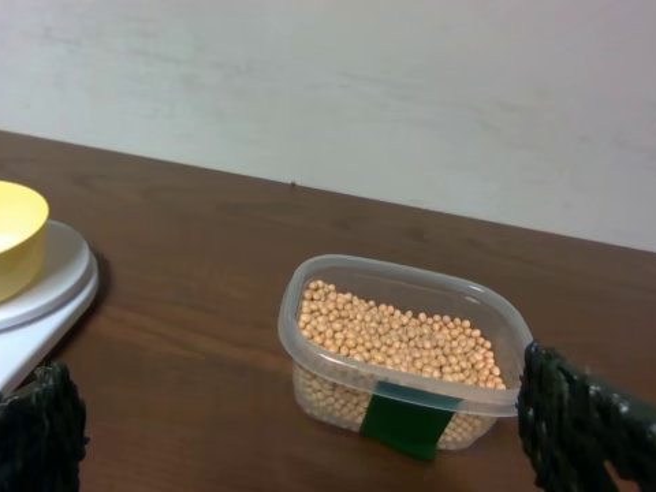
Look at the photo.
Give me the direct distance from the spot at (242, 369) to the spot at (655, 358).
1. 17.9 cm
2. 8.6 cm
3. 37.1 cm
3.

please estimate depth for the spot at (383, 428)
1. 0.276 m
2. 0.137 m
1.

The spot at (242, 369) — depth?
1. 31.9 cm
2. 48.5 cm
1.

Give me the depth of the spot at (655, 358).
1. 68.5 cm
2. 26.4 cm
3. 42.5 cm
3.

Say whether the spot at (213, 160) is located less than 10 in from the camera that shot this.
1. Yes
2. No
2.

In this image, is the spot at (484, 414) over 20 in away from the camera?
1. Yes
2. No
2.

